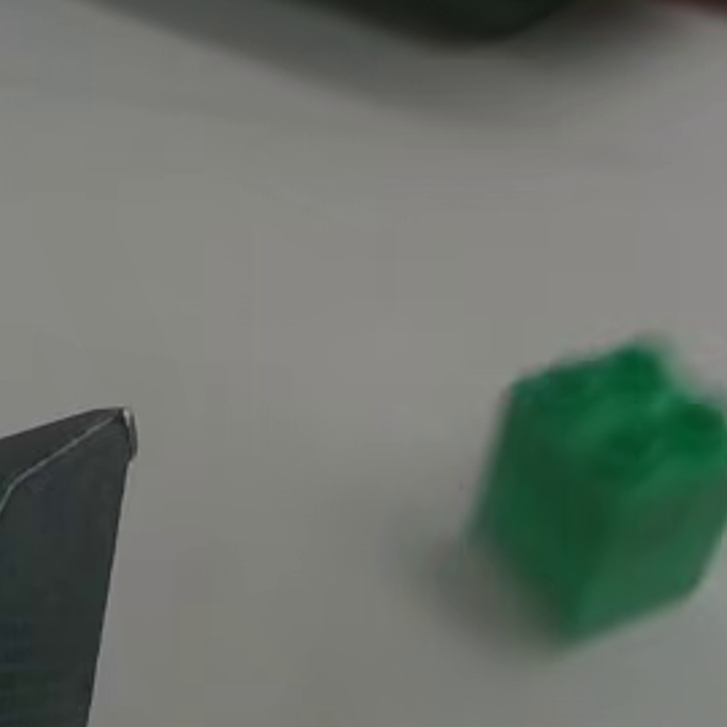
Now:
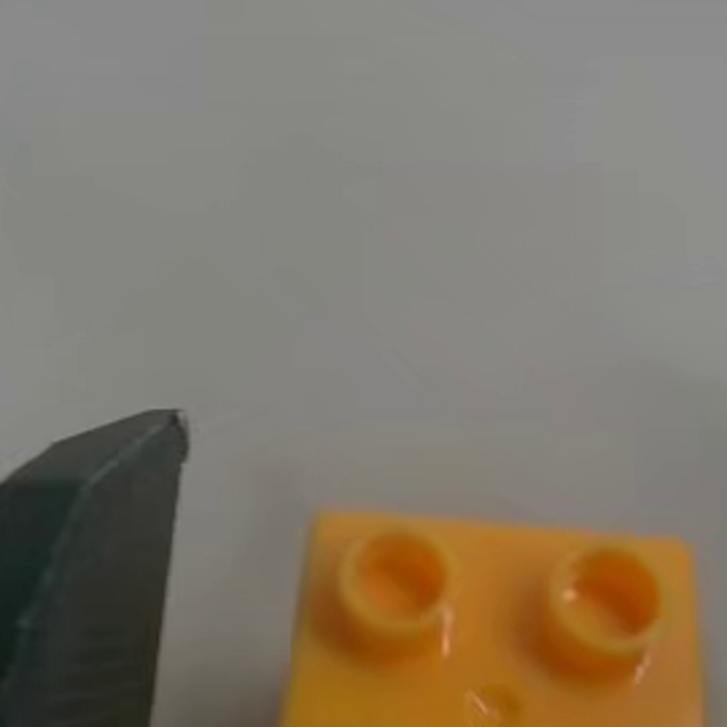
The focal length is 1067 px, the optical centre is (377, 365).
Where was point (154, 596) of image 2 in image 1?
on the gripper
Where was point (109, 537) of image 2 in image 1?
on the gripper
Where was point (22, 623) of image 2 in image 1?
on the gripper
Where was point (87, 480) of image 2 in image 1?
on the gripper
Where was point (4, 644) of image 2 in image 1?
on the gripper
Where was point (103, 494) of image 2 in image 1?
on the gripper
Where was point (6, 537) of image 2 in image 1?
on the gripper
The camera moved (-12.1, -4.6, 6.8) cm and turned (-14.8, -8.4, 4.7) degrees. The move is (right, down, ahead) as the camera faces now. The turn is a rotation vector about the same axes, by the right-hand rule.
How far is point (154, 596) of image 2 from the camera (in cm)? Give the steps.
Same point in image 1: it moves with the camera, so can't triangulate
Depth ≈ 7.8 cm
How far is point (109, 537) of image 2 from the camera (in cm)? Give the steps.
Same point in image 1: it moves with the camera, so can't triangulate
Depth ≈ 7.5 cm
